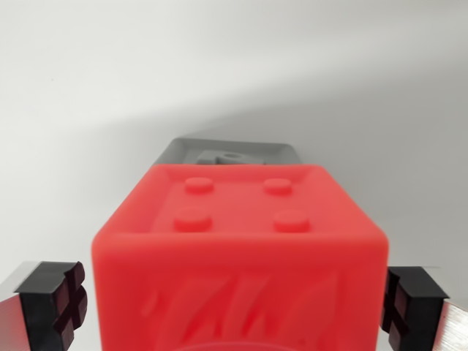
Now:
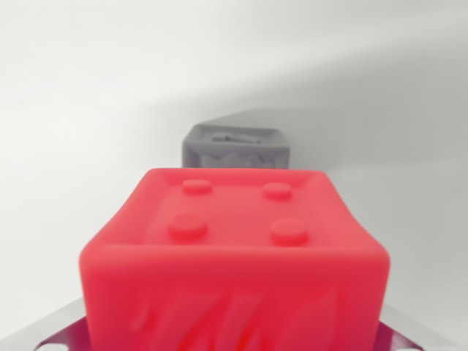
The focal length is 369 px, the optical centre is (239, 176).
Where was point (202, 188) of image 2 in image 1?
moved
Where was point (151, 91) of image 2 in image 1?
[112, 92]
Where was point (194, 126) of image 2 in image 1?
[174, 140]
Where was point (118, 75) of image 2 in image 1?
[65, 70]
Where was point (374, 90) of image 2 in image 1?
[425, 90]
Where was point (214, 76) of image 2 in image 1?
[201, 71]
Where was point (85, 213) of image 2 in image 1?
[29, 257]
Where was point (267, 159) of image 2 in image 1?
hidden
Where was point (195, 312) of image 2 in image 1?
moved
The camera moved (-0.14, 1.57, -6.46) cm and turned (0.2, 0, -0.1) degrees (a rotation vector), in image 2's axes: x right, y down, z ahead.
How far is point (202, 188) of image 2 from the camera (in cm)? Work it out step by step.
Match in image 1: it moved, so can't triangulate
Estimated depth ≈ 9.3 cm
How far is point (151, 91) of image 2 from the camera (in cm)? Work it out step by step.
Match in image 1: (112, 92)
Lens distortion: small
With the camera's turn undone = (112, 92) rotated by (-0.2, 0, 0.1) degrees = (112, 93)
Parallax in x = 112 − 151 = -39 px
Pixels from centre = 112 − 239 = -127 px
Depth = (focal length × move right − pixels from centre × move ahead) ÷ parallax = (369 × (-0.14) − (-127) × (-6.46)) ÷ (-39) = (-51.66 − 820.42) ÷ (-39) = -872.08 ÷ (-39) = 22.4 cm
